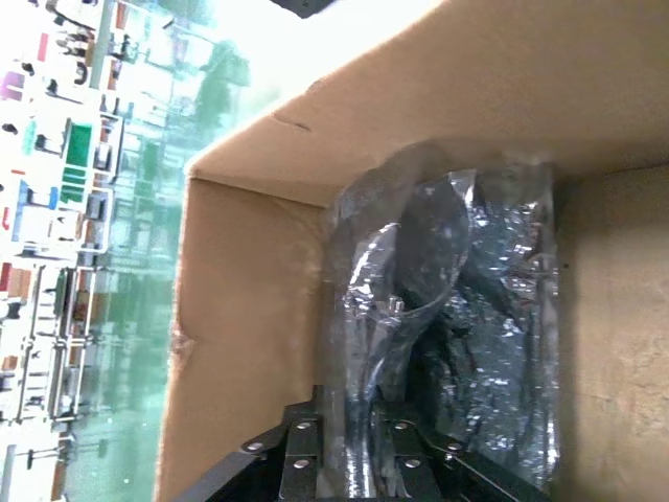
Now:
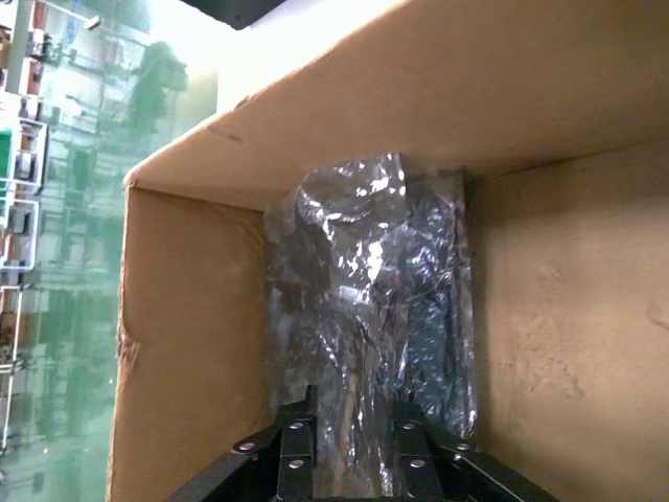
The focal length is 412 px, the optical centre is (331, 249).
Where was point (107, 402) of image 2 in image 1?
[164, 380]
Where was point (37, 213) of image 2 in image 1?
[110, 201]
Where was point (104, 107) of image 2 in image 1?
[173, 101]
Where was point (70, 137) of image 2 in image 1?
[142, 130]
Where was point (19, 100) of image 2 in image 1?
[100, 96]
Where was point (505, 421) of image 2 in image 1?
[598, 468]
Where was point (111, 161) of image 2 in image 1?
[177, 153]
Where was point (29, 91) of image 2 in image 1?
[109, 87]
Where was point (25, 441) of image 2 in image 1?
[93, 410]
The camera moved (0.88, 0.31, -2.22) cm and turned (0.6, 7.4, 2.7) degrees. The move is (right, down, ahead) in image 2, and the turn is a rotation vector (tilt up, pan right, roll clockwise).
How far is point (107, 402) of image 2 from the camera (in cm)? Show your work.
In image 1: (164, 380)
Lens distortion: small
With the camera's turn undone = (164, 380) rotated by (-0.6, -7.4, -2.7) degrees = (105, 403)
Disparity in x = 105 − 107 = -2 px, too small to triangulate
Estimated depth ≈ 286.1 cm
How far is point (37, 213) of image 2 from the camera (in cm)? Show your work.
In image 1: (110, 201)
Lens distortion: small
With the camera's turn undone = (110, 201) rotated by (-0.6, -7.4, -2.7) degrees = (34, 214)
Disparity in x = 34 − 37 = -3 px, too small to triangulate
Estimated depth ≈ 512.5 cm
